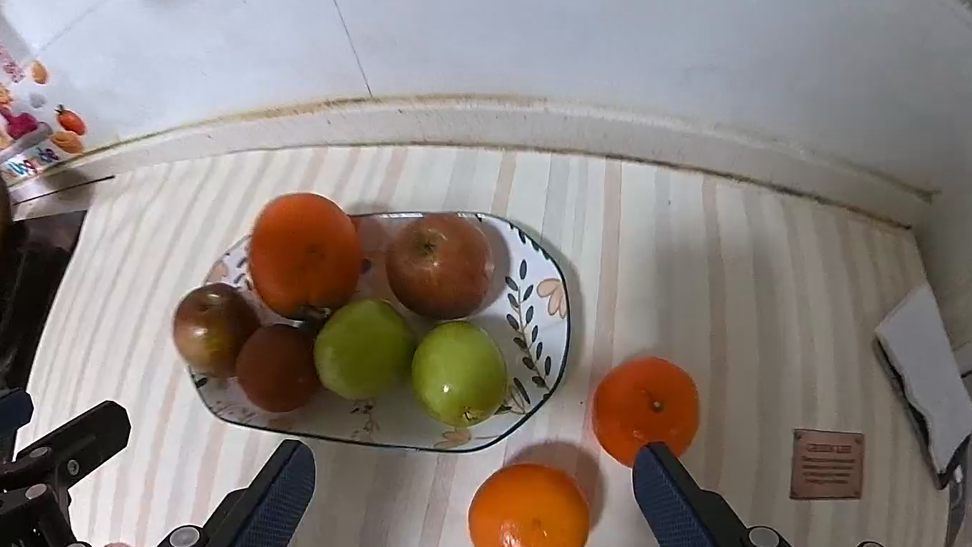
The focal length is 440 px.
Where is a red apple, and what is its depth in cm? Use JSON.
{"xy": [441, 264], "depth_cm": 23.8}
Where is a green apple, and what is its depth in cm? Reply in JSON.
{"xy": [461, 380], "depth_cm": 22.2}
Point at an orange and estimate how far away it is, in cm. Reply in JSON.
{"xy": [528, 518], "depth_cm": 20.0}
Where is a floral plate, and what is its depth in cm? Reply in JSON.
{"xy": [524, 312], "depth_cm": 28.1}
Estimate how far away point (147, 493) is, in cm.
27.4
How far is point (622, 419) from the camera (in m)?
0.219
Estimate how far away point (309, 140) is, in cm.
37.4
